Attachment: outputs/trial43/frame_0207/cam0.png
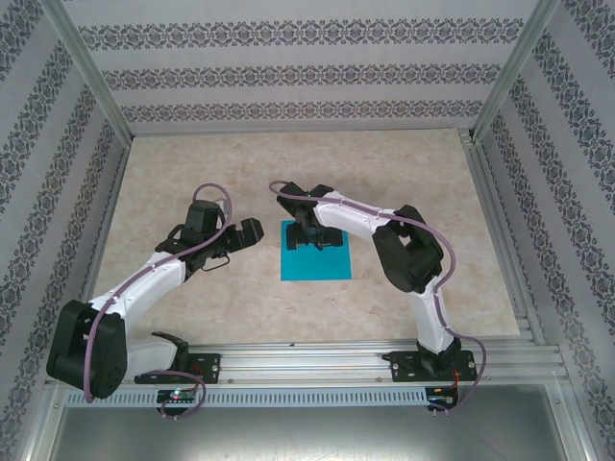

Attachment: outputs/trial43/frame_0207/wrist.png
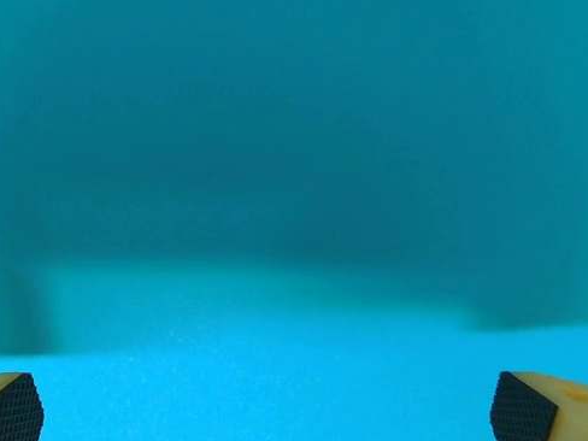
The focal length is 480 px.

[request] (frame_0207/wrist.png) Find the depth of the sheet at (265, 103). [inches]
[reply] 3.6
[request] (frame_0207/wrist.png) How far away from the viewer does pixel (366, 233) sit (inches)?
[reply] 4.0
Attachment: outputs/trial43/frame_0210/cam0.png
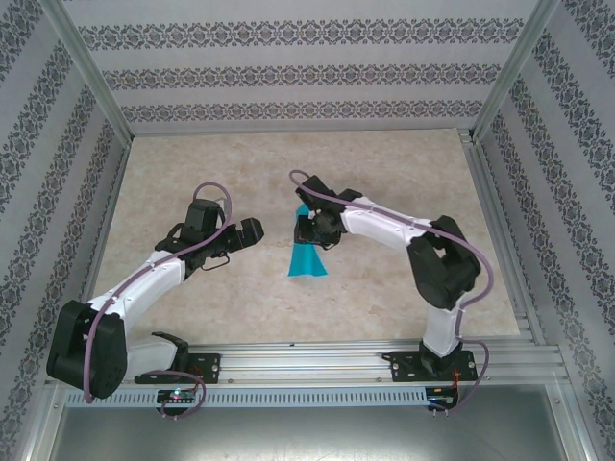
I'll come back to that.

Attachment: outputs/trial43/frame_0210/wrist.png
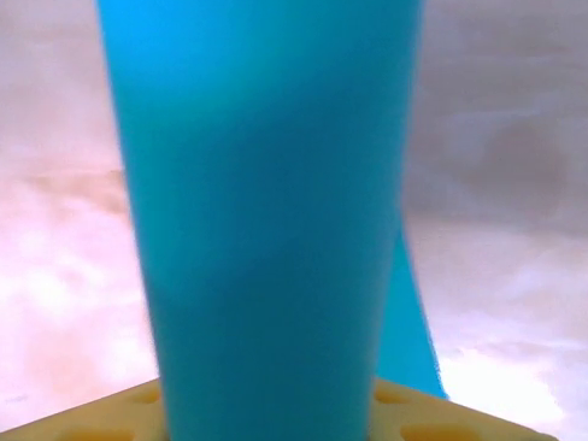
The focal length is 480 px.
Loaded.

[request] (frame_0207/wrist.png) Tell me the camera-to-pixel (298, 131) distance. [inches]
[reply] 3.7
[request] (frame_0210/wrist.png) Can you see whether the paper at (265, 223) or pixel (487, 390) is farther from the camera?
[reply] pixel (487, 390)
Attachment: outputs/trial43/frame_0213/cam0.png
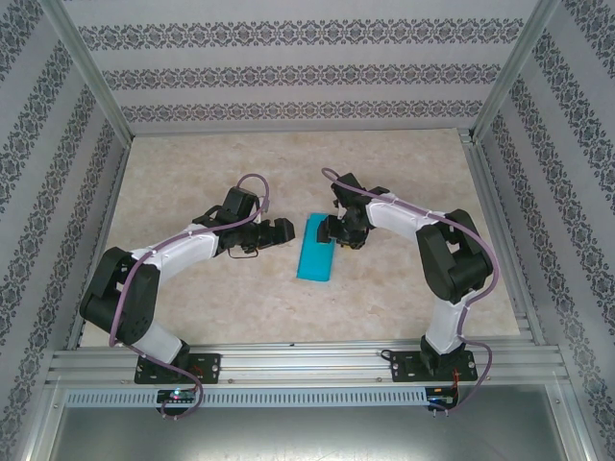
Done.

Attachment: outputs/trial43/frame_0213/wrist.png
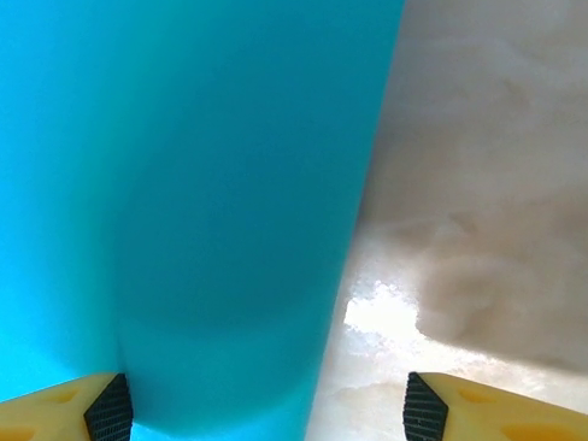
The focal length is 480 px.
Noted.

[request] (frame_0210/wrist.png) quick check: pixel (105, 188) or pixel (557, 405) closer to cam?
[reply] pixel (557, 405)
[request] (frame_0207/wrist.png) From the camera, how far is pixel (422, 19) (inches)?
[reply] 3.6
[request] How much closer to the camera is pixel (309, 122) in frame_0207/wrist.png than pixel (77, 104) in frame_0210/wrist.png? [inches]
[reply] 2.6
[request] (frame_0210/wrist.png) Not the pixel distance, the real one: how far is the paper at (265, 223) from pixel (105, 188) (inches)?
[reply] 5.3
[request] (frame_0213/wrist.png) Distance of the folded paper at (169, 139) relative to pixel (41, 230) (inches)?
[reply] 1.3
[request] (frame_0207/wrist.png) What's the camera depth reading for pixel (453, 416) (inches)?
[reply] 4.7
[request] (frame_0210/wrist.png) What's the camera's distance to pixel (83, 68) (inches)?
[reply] 6.1
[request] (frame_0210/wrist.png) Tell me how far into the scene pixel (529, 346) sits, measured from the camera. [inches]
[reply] 5.4
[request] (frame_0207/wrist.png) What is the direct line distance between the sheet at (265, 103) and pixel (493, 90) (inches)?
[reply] 1.8
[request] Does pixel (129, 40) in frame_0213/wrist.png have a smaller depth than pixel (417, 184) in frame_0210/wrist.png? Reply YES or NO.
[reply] YES
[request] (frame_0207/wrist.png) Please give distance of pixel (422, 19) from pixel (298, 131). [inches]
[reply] 1.2
